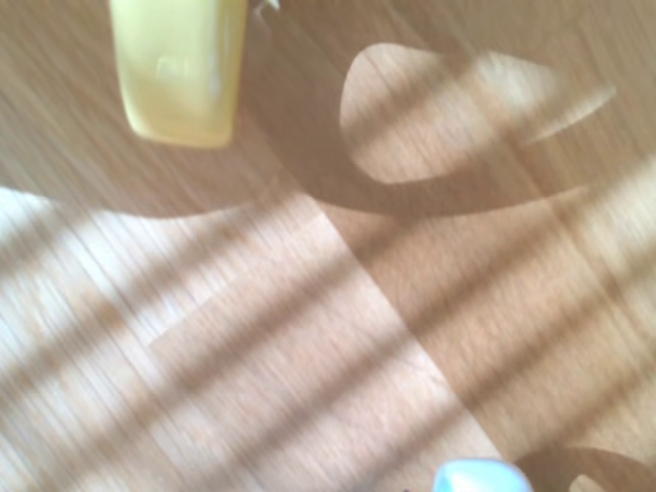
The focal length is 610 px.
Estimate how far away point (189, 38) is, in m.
0.090
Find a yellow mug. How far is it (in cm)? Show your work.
Position in the image: (178, 72)
Endpoints: (118, 74), (239, 74)
Size in the image = 239 − 118 = 121 px
True size ≈ 1.8 cm
Distance = focal length × true size ÷ size in the image = 610 × 1.8 ÷ 121 = 9.1 cm
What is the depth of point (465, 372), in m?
0.157
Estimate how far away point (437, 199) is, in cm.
15.2
